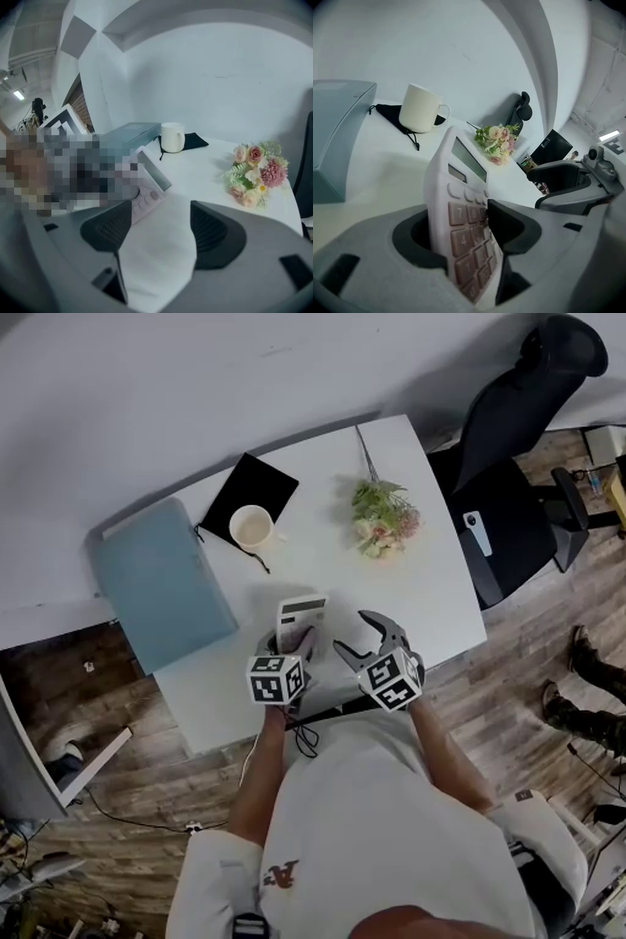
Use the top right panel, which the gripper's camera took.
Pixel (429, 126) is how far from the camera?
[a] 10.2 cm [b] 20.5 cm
b
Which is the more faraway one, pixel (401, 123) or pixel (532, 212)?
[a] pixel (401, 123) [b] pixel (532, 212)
a
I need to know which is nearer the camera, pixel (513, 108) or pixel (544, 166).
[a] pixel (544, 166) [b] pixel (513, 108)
a
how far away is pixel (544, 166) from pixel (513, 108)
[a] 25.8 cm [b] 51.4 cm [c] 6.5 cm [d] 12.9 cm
b
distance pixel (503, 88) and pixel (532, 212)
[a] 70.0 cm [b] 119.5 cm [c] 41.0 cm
a
